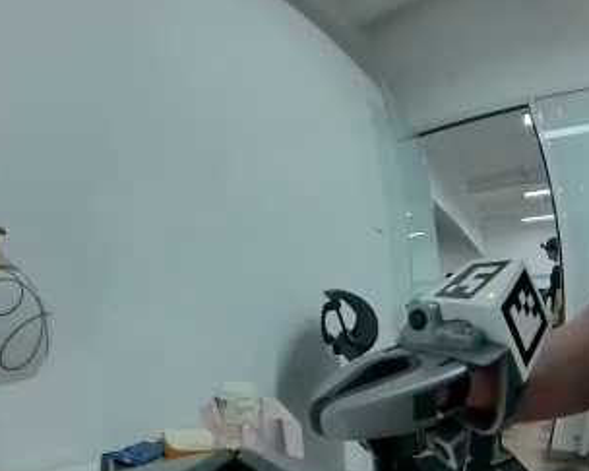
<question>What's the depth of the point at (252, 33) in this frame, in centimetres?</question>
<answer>Depth: 105.2 centimetres.</answer>
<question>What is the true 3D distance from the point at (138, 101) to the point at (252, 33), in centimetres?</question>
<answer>Roughly 64.7 centimetres.</answer>
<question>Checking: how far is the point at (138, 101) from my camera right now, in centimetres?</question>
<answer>The point at (138, 101) sits about 63.3 centimetres away.</answer>
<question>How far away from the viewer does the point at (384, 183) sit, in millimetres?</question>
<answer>Approximately 1689 millimetres.</answer>
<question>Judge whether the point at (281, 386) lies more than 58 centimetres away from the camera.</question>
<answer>yep</answer>
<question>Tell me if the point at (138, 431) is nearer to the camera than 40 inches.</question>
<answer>yep</answer>
